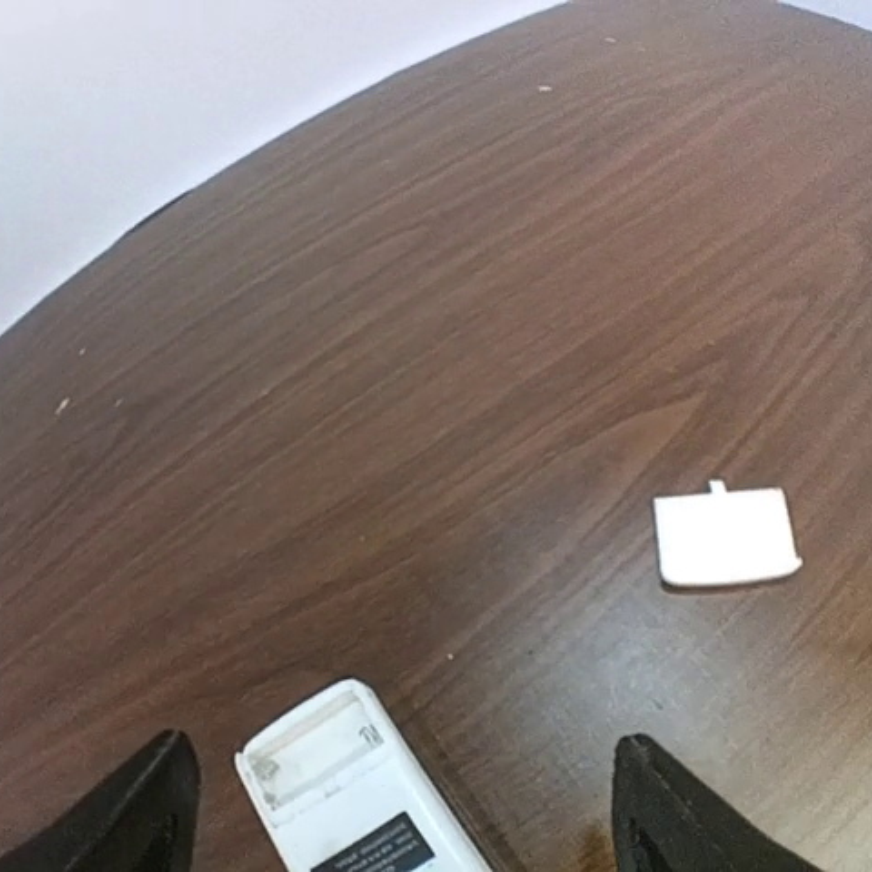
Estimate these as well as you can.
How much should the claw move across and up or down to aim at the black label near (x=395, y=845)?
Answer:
0.1 in left and 3.3 in down
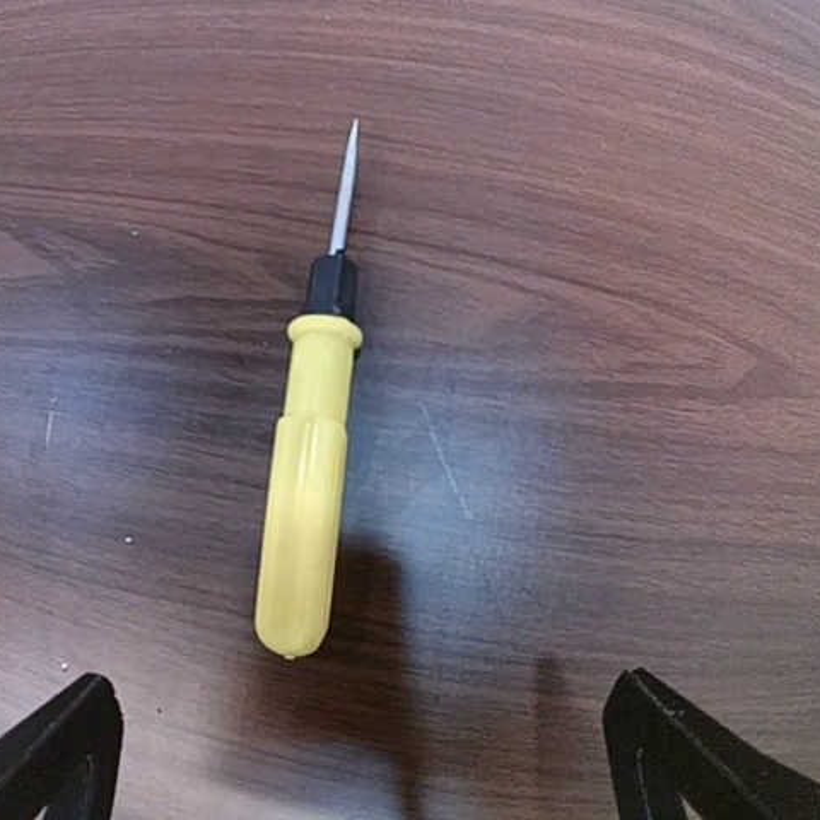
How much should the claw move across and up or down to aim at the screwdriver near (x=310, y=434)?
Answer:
0.5 in left and 1.1 in up
